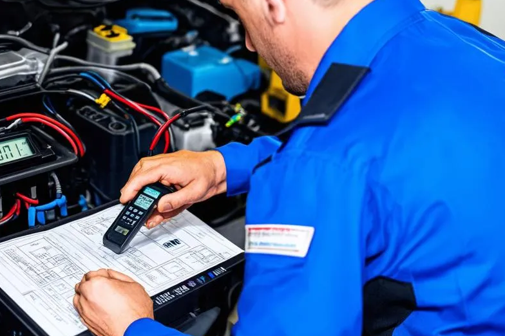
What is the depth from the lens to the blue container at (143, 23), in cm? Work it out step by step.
Edge pixels: (116, 22), (178, 21)
Physical size across the view ~ 20.5 cm
Size in pixels = sqrt((178 - 116)**2 + (22 - 21)**2) = 62 px
Focal length ~ 650 px
Depth = focal length * physical size / size in pixels = 650 * 20.5 / 62 = 214.9 cm
